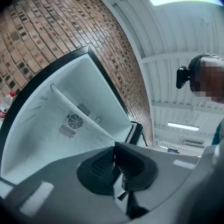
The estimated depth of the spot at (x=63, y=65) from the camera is 10.1 centimeters.
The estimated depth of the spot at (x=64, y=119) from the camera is 28.1 centimeters.
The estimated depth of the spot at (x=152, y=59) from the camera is 104.1 centimeters.
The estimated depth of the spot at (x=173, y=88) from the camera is 132.5 centimeters.
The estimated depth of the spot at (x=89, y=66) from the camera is 15.5 centimeters.
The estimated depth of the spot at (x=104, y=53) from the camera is 53.9 centimeters.
